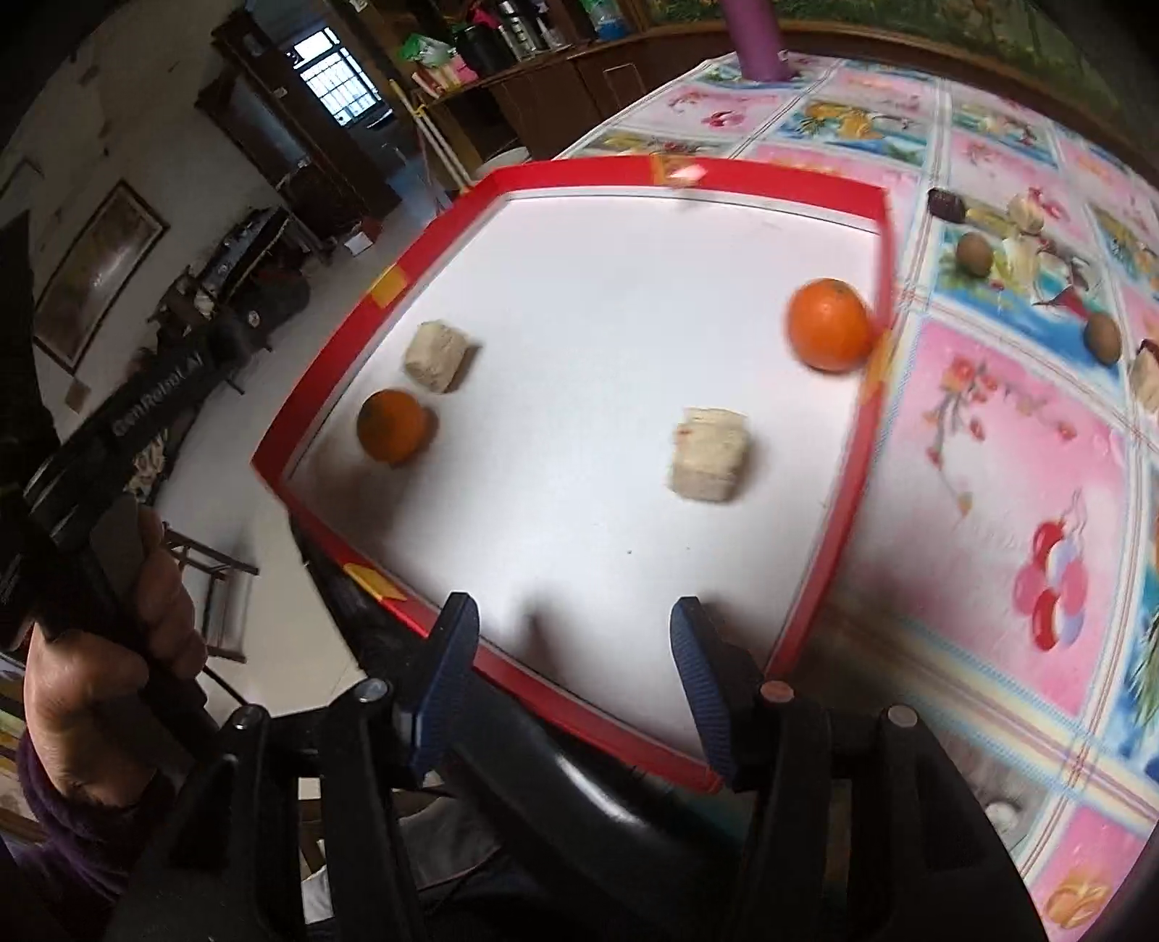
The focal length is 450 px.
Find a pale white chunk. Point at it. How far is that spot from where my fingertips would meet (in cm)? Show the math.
Where the fingertips would meet: pixel (578, 613), depth ≈ 12.9 cm
Pale white chunk: pixel (710, 436), depth ≈ 12.1 cm
Ahead = object depth - fingertip depth = 12.1 - 12.9 = -0.8 cm
Right of the fingertips ≈ 3.7 cm
Down from the fingertips ≈ -5.1 cm
Distance = √(ahead² + right² + down²) = √((-0.8)² + 3.7² + (-5.1)²) = 6.4 cm
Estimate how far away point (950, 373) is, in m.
0.126
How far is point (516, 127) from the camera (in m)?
1.259
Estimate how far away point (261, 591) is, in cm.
141.3
